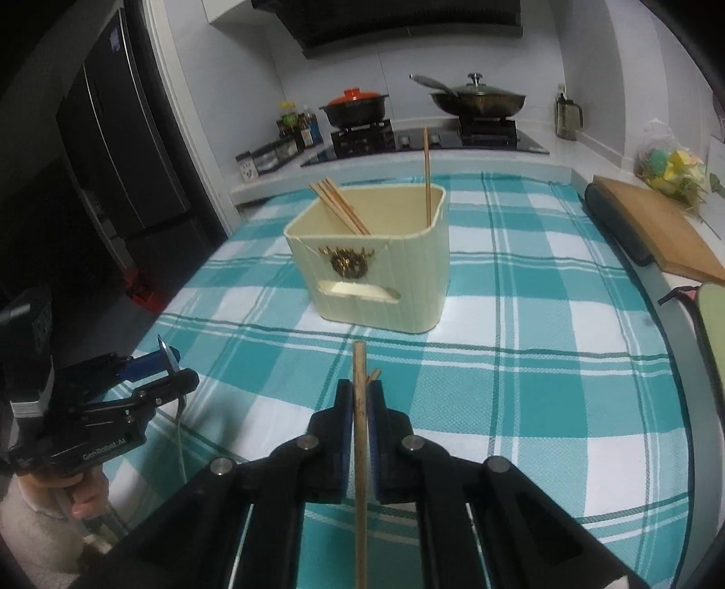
Q: Compute the depth of the surface at (x=573, y=418) in camera coordinates.
A) 5.9 centimetres
B) 18.4 centimetres
C) 10.4 centimetres
A: B)
Q: Looking at this photo, what's the depth of the surface at (x=544, y=388)?
A) 75.1 centimetres
B) 140.0 centimetres
C) 21.6 centimetres
D) 40.3 centimetres
A: C)
Q: How far away does the surface at (x=405, y=343) sit from the point where this was shot?
A) 29.7 centimetres
B) 13.4 centimetres
C) 20.0 centimetres
D) 44.2 centimetres
A: A)
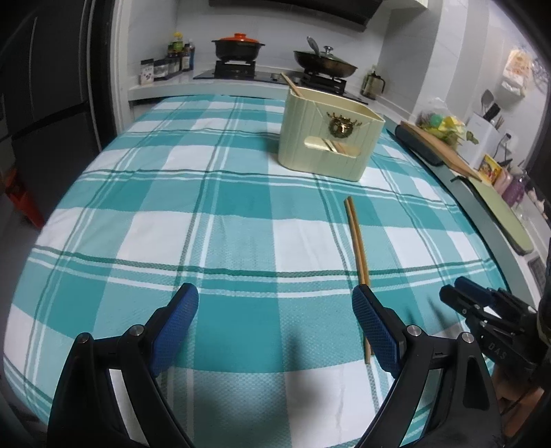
Q: Compute the depth of the surface at (x=230, y=330) in camera coordinates.
A) 11.2 centimetres
B) 16.0 centimetres
C) 7.8 centimetres
A: B)
Q: Looking at this photo, what's the depth of the surface at (x=331, y=251)?
A) 50.5 centimetres
B) 23.6 centimetres
C) 5.1 centimetres
D) 11.0 centimetres
A: B)
Q: How far away does the surface at (x=417, y=199) sit from the point where this was shot?
A) 14.9 centimetres
B) 23.4 centimetres
C) 36.7 centimetres
D) 9.5 centimetres
A: C)
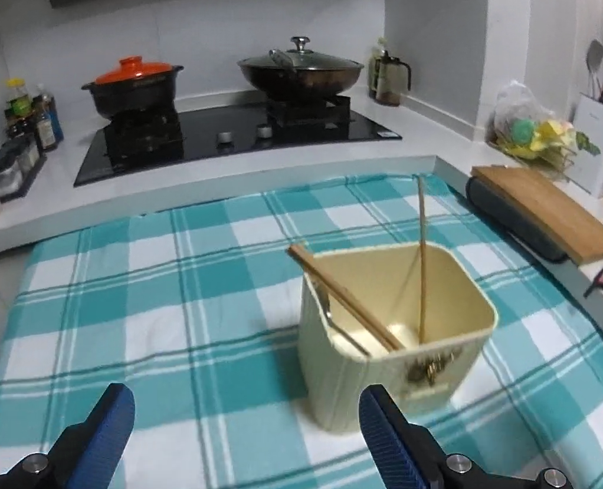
Q: Compute the depth of the surface at (x=524, y=425) in camera coordinates.
A) 21.1 centimetres
B) 72.1 centimetres
C) 31.7 centimetres
D) 47.8 centimetres
A: C)
Q: Looking at this photo, what's the depth of the surface at (x=263, y=14)?
A) 98.7 centimetres
B) 47.9 centimetres
C) 68.7 centimetres
A: A)
Q: How far away does the surface at (x=323, y=78) sit from the point where this was shot?
A) 38.9 centimetres
B) 55.4 centimetres
C) 78.8 centimetres
A: C)
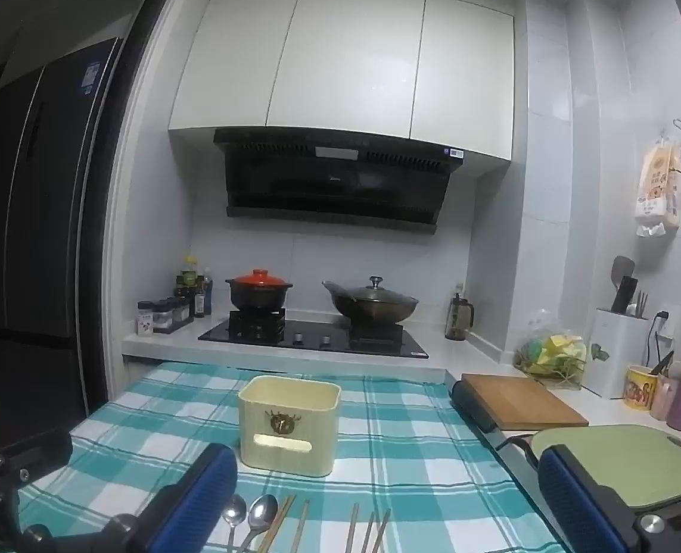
Q: Compute the depth of the surface at (x=574, y=215) in camera coordinates.
A) 104.5 centimetres
B) 147.5 centimetres
A: A)
Q: Looking at this photo, what's the depth of the surface at (x=323, y=190)?
A) 21.9 centimetres
B) 141.0 centimetres
C) 75.8 centimetres
D) 40.7 centimetres
A: B)
Q: How far away does the surface at (x=484, y=212) sit from the point where this was shot?
A) 67.4 centimetres
B) 142.7 centimetres
C) 302.1 centimetres
A: B)
